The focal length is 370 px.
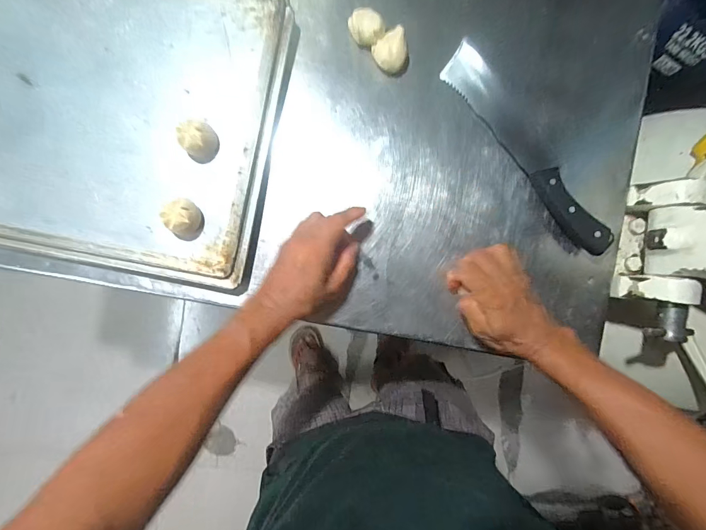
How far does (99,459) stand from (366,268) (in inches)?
11.87

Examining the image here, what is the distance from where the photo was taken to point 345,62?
0.445m

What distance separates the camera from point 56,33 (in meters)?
0.410

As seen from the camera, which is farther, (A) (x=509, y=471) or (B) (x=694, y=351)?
(A) (x=509, y=471)

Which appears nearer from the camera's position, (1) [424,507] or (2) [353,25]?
(1) [424,507]

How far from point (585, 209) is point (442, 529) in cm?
38.1

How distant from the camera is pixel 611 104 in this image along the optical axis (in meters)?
0.468

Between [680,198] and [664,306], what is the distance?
0.422 feet

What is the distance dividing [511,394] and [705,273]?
97.5cm

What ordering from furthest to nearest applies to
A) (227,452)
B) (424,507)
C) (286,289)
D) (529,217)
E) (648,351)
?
(227,452)
(648,351)
(529,217)
(286,289)
(424,507)

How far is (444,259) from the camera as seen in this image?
451 mm

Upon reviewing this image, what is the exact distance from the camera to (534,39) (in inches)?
18.12

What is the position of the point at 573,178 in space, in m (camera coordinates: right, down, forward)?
(0.277, -0.109, 0.460)

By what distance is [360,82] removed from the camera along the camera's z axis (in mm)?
446

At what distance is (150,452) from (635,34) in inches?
27.02

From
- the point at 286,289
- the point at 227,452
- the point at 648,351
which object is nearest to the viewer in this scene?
the point at 286,289

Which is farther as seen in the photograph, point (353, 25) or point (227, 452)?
point (227, 452)

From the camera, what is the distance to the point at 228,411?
4.101ft

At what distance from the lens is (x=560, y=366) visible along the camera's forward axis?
14.81 inches

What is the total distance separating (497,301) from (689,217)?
23.4 cm

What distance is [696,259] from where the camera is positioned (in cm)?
39.7

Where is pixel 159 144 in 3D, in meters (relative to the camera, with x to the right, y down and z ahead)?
(-0.221, -0.137, 0.418)

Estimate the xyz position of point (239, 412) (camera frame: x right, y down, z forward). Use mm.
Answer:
(-396, 515, 1278)
